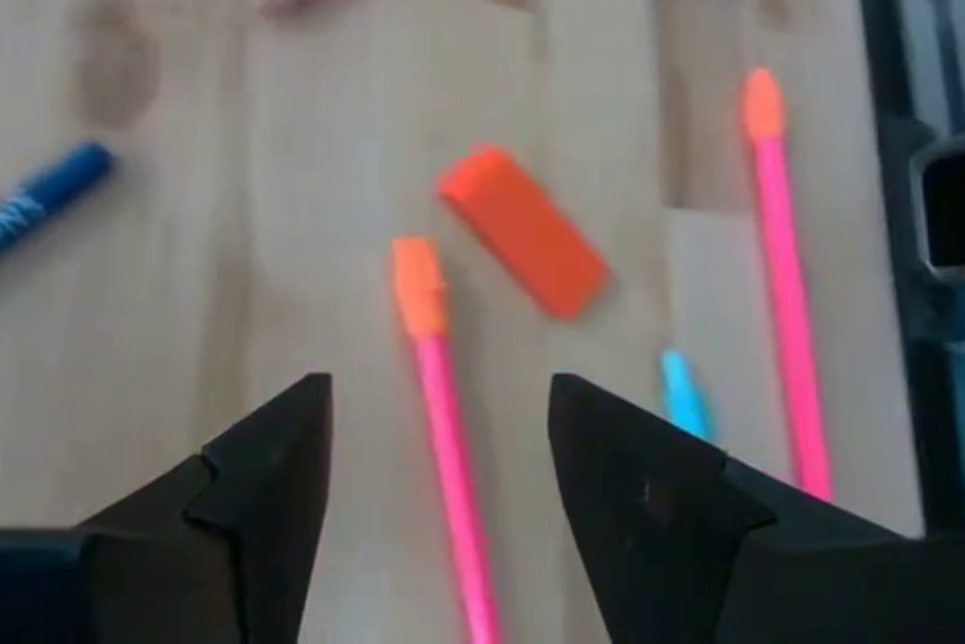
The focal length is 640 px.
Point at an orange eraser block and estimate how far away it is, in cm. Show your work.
Location: (489, 190)
Opposite edges: (463, 160), (590, 302)
Apparent span = sqrt((590 - 463)**2 + (302 - 160)**2) = 191 px
Real span ~ 5.2 cm
Depth = focal length * real span / apparent span = 640 * 5.2 / 191 = 17.4 cm
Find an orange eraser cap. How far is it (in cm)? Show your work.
Location: (418, 268)
Opposite edges: (416, 237), (423, 335)
Apparent span = sqrt((423 - 416)**2 + (335 - 237)**2) = 98 px
Real span ~ 2.5 cm
Depth = focal length * real span / apparent span = 640 * 2.5 / 98 = 16.3 cm
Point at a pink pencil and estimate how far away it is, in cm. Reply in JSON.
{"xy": [765, 99], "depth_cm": 21.0}
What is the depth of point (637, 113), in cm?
19.8
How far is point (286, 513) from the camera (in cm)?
7.2
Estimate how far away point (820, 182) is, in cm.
21.8
